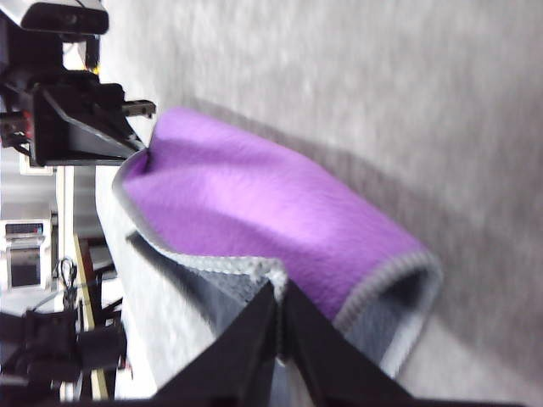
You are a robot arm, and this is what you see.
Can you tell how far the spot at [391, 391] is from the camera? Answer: 0.068m.
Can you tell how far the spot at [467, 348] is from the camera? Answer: 0.111m.
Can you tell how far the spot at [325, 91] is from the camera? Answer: 0.165m.
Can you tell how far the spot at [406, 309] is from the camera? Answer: 0.125m.
